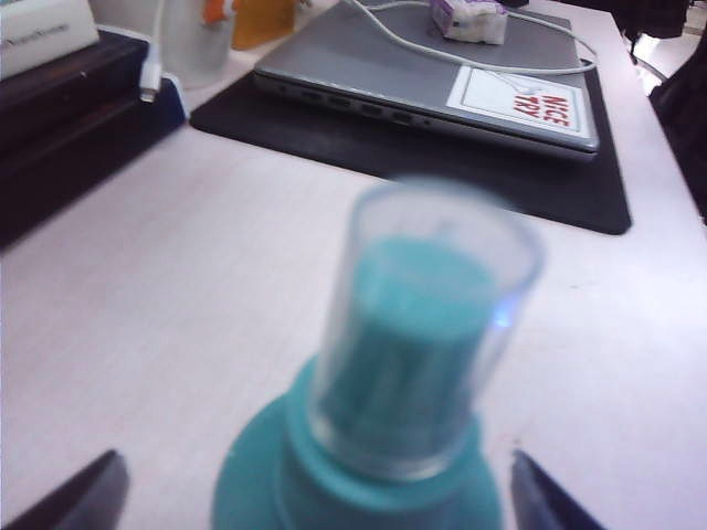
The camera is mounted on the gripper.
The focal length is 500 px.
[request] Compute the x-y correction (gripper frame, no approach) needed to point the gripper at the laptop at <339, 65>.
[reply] The gripper should go 0.009 meters left and 0.033 meters up.
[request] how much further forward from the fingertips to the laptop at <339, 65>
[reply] Around 0.300 meters forward.
